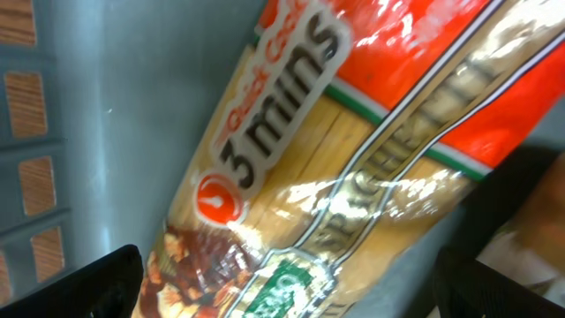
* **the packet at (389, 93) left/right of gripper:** right
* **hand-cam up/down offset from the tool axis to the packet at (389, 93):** up by 55 millimeters
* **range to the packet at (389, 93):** 73 millimeters
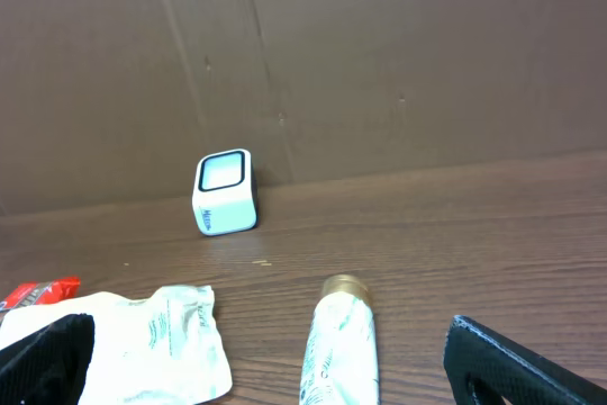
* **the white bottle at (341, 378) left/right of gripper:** right
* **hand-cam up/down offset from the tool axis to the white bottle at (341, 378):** down by 135 millimeters
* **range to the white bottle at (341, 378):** 240 millimeters
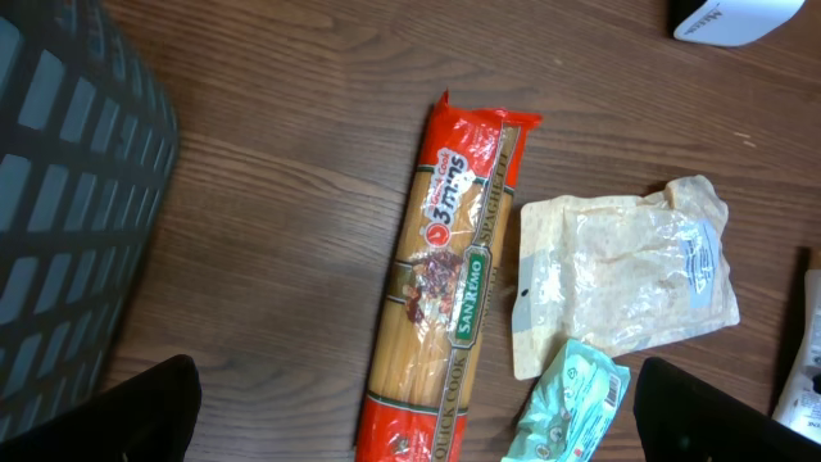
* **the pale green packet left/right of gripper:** right
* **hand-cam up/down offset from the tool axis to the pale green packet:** down by 202 millimeters
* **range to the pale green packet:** 344 millimeters
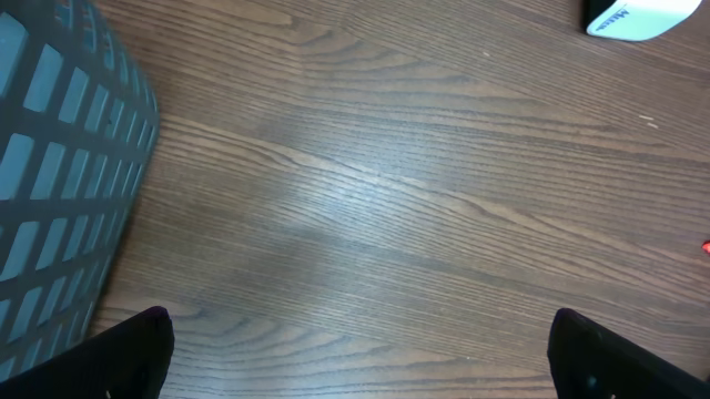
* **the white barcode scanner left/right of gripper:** right
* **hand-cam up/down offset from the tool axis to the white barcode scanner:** up by 77 millimeters
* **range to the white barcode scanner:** 368 millimeters
